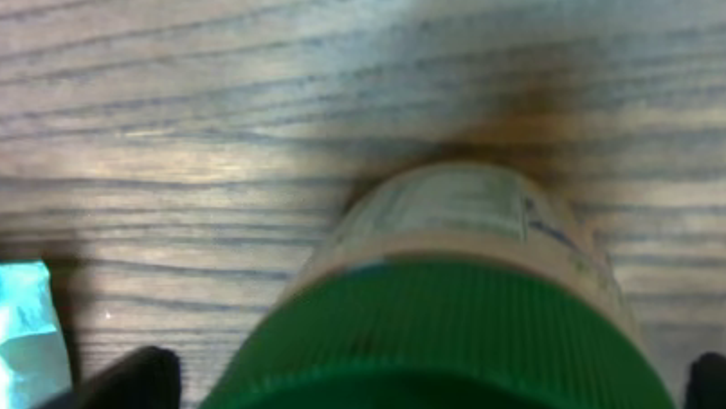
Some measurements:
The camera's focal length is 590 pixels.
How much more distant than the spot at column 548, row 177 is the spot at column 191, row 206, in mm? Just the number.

22

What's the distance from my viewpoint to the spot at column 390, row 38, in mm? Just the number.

127

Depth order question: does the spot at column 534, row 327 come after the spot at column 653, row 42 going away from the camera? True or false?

False.

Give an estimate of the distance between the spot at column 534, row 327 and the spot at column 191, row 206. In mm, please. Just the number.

105

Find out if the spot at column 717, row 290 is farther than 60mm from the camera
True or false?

True.

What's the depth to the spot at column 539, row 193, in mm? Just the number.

122

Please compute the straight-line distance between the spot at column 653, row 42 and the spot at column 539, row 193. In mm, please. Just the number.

40

